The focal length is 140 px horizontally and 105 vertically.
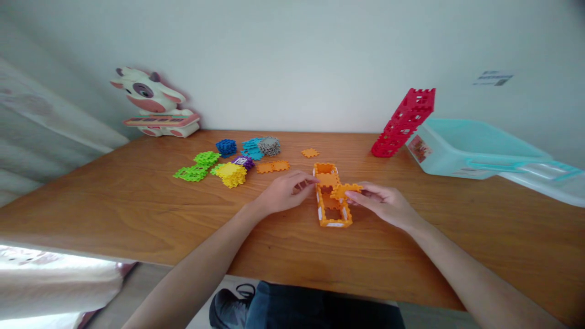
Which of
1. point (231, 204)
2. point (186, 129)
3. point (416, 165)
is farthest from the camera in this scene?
point (186, 129)

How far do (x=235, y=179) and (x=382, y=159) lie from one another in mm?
468

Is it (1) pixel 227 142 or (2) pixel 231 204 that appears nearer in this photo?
(2) pixel 231 204

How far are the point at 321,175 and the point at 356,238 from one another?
17.5 centimetres

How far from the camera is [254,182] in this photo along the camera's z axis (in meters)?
0.405

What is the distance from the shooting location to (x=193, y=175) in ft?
1.390

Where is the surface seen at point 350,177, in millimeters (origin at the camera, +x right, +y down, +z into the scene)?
(178, 64, 404)

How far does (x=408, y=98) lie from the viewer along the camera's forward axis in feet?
1.118

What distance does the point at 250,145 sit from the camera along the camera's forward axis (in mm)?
537

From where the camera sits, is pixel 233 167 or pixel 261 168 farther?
pixel 261 168

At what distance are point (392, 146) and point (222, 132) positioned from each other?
70.9cm

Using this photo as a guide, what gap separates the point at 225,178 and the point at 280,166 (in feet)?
0.548

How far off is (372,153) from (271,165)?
0.347 metres

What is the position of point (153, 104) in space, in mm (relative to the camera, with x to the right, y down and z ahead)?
(-517, -280, 544)

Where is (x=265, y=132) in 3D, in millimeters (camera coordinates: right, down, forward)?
(-105, -170, 666)

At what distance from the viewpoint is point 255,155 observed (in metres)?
0.503

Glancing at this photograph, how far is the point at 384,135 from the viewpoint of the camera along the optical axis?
1.458ft

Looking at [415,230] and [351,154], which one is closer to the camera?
[415,230]

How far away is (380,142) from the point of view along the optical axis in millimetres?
460

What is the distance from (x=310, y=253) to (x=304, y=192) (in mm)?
140

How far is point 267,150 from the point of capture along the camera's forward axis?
475 mm

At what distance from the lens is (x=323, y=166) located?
380mm

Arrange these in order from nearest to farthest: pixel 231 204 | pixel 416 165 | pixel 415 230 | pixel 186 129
1. pixel 415 230
2. pixel 231 204
3. pixel 416 165
4. pixel 186 129
